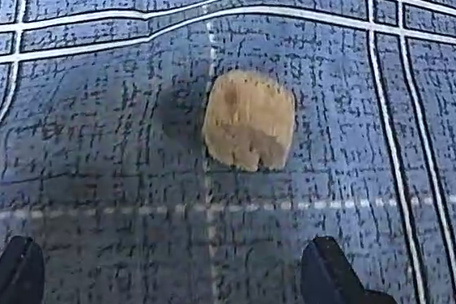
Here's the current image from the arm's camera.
the beige chunk span across: 3cm
camera depth of the beige chunk: 14cm
